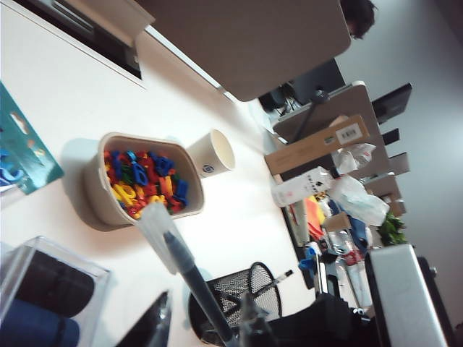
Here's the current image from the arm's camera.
Q: With one ping from a sonar on the camera, would it pick up the echo off the teal packet at x=27, y=165 after the one off the white paper cup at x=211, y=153? Return JSON.
A: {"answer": "no"}
Q: Going to the teal packet at x=27, y=165 after the white paper cup, would the gripper head left or right? Return JSON.
A: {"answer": "left"}
Q: Taking x as the pixel column, increasing rightward, which object would argmax over x return: the teal packet at x=27, y=165 or the white paper cup? Return JSON.
A: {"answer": "the white paper cup"}
